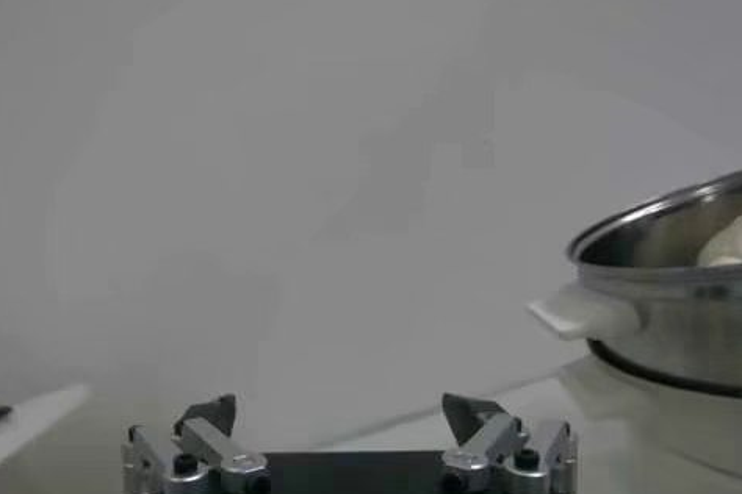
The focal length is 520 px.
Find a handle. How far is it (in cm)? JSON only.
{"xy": [578, 313], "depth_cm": 33.3}
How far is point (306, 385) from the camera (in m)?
0.723
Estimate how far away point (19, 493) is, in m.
0.787
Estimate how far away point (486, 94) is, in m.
0.635
